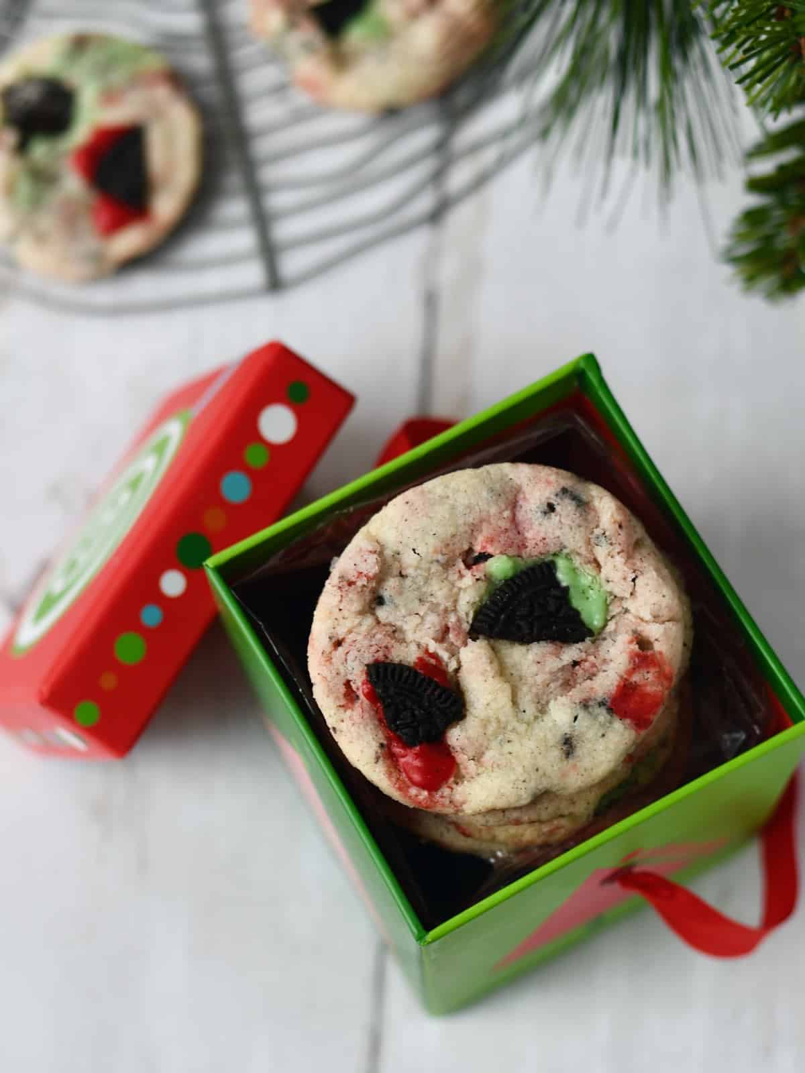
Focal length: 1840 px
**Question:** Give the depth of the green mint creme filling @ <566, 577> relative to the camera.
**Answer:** Close to 373 mm.

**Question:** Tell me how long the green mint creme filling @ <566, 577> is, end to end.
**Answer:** About 25 mm.

